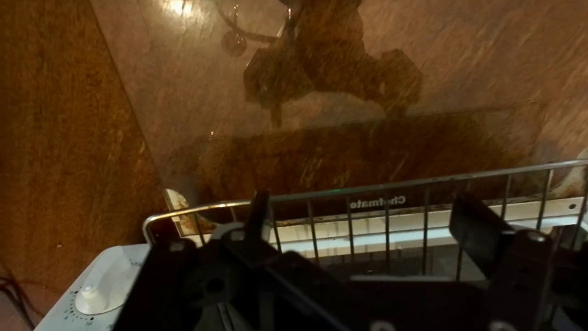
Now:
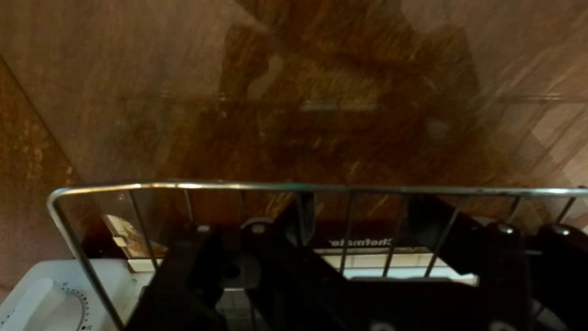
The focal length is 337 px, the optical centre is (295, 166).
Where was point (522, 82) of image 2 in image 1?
[499, 39]
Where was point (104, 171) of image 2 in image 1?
[168, 149]
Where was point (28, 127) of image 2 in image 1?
[116, 110]
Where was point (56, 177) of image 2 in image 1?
[130, 157]
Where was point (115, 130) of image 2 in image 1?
[181, 109]
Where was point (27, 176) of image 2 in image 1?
[108, 158]
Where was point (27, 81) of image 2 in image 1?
[122, 70]
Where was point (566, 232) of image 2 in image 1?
on the gripper
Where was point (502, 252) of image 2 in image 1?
on the gripper
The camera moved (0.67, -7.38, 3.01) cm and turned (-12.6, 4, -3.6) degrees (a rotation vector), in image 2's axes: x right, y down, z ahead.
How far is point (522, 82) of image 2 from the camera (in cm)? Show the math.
Match in image 1: (499, 39)
Lens distortion: small
Without the rotation = (499, 39) rotated by (12.6, -4, 3.6) degrees = (499, -33)
Shift in y = -33 - 82 = -115 px
Pixels from centre = -33 - 166 = -199 px
Depth = (focal length * move down - pixels from centre * move ahead) / shift = (337 * (-7.38) - (-199) * 3.01) / (-115) = (-2487.06 - (-598.99)) / (-115) = -1888.07 / (-115) = 16.4 cm
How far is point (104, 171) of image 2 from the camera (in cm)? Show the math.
Match in image 1: (168, 149)
Lens distortion: small
Without the rotation = (168, 149) rotated by (12.6, -4, 3.6) degrees = (138, 61)
Shift in y = 61 - 171 = -110 px
Pixels from centre = 61 - 166 = -105 px
Depth = (focal length * move down - pixels from centre * move ahead) / shift = (337 * (-7.38) - (-105) * 3.01) / (-110) = (-2487.06 - (-316.05)) / (-110) = -2171.01 / (-110) = 19.7 cm
